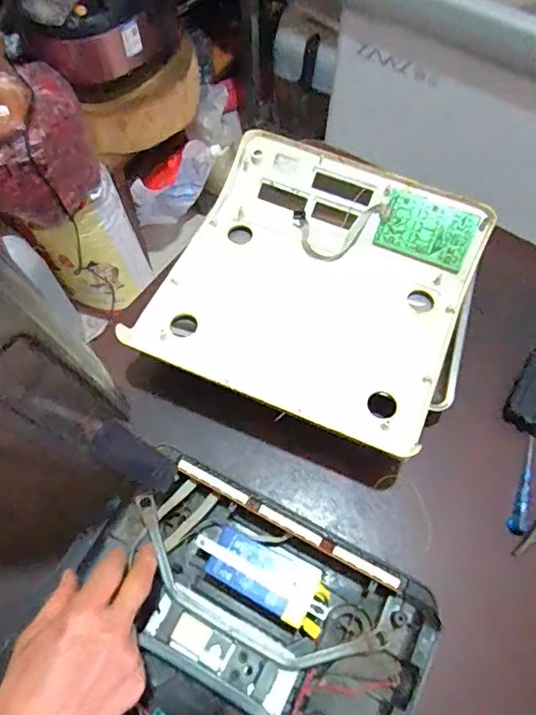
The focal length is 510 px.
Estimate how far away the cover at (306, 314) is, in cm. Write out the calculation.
Edge pixels: (114, 328), (419, 451)
Actual size across the line of sight ≈ 38.9 cm
Size in the image = √((419 - 114)² + (451 - 328)²) = 329 px
Depth = focal length × actual size / size in the image = 510 × 38.9 / 329 = 60.3 cm
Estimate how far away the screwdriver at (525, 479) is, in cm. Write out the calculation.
Edge pixels: (529, 436), (519, 536)
Actual size across the line of sight ≈ 10.9 cm
Size in the image = √((529 - 519)² + (536 - 436)²) = 100 px
Depth = focal length × actual size / size in the image = 510 × 10.9 / 100 = 55.6 cm
